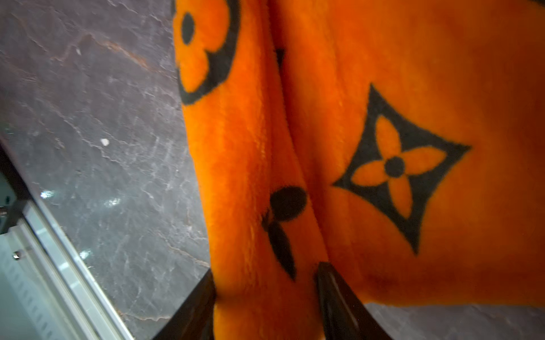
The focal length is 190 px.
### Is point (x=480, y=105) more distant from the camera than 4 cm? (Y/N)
Y.

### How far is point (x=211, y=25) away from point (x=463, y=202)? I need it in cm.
About 13.1 cm.

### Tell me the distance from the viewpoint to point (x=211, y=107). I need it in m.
About 0.080 m.

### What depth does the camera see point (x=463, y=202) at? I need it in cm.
About 8.5 cm.

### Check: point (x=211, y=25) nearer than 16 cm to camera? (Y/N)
Y.

